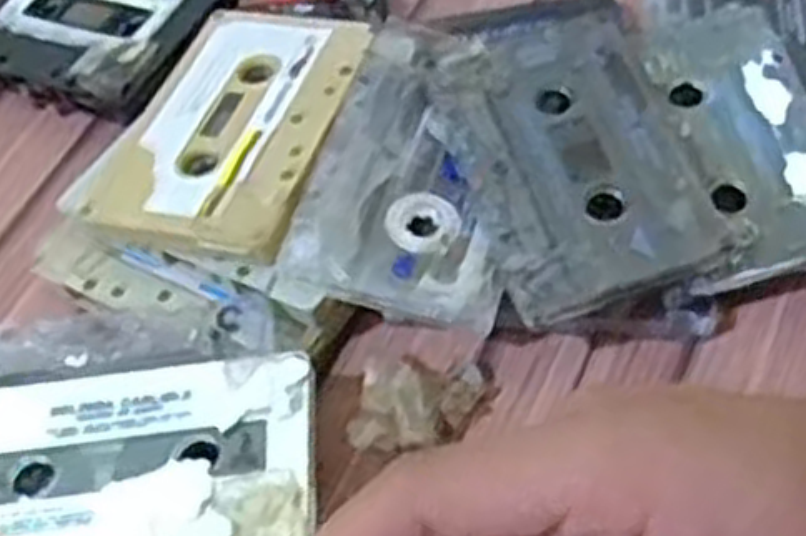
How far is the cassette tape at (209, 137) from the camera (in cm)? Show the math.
Endpoints: (277, 15), (171, 253)
Actual size ≈ 8.2 cm
Size in pixels = √((277 − 171)² + (253 − 15)²) = 261 px
Focal length ≈ 1190 px
Depth = focal length × actual size ÷ size in pixels = 1190 × 8.2 ÷ 261 = 37.4 cm
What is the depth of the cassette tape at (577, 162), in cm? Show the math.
Endpoints: (516, 9), (634, 304)
Actual size ≈ 9.4 cm
Size in pixels = √((634 − 516)² + (304 − 9)²) = 318 px
Depth = focal length × actual size ÷ size in pixels = 1190 × 9.4 ÷ 318 = 35.2 cm
